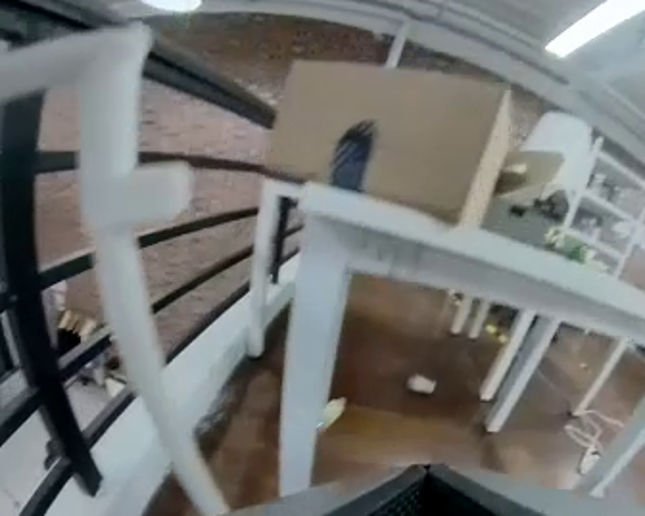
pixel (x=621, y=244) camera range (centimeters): 261.8
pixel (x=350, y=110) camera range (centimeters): 31.2
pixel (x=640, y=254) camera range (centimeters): 265.6
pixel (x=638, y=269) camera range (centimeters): 270.2
